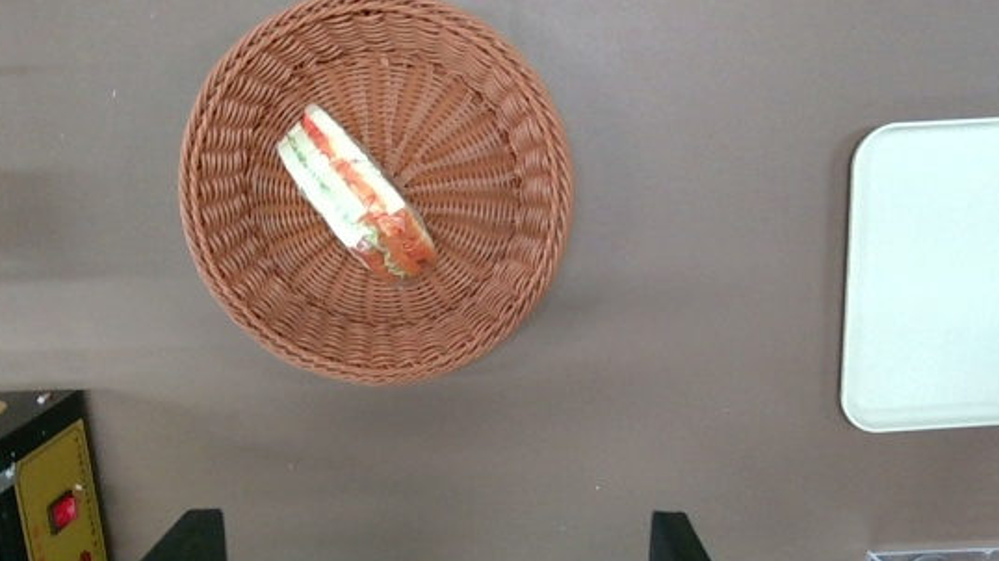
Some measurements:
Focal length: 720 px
<question>the sandwich less than 0.5 metres from the end effector fingertips
Answer in JSON.</question>
<answer>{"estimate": true}</answer>
